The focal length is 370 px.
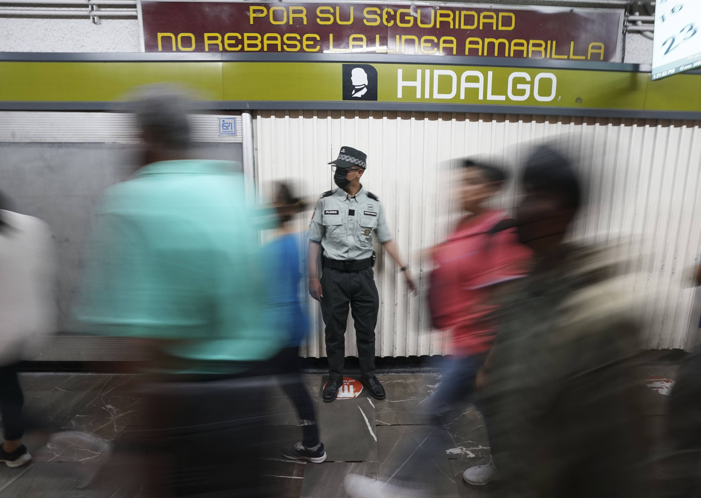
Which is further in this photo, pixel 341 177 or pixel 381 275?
pixel 381 275

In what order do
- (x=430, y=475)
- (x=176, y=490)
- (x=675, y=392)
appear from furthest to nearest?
(x=430, y=475), (x=675, y=392), (x=176, y=490)

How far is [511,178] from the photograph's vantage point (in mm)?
3498

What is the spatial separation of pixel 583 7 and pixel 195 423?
4469mm

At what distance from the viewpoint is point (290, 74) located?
3160 millimetres

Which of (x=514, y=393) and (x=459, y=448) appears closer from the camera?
(x=514, y=393)

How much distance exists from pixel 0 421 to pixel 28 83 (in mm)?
2758

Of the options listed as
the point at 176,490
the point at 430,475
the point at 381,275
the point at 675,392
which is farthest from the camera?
the point at 381,275

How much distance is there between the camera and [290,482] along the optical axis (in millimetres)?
2234

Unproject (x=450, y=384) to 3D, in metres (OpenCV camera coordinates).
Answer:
(0.56, 0.76, 2.05)

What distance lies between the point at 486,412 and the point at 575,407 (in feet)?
1.05

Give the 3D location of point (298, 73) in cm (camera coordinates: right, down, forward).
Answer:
(-45, -151, 316)

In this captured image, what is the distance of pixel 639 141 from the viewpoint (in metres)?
3.52

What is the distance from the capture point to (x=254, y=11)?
3211 millimetres

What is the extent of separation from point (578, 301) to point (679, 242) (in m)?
4.00

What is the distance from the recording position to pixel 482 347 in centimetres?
188

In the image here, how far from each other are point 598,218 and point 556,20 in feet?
6.24

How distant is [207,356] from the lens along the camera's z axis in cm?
115

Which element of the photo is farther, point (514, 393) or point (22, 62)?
point (22, 62)

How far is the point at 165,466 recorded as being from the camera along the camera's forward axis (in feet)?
3.87

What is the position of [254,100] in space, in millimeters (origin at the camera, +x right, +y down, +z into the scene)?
(-841, -1300, 3209)

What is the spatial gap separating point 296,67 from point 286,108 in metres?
0.34

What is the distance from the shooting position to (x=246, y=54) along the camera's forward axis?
312 centimetres
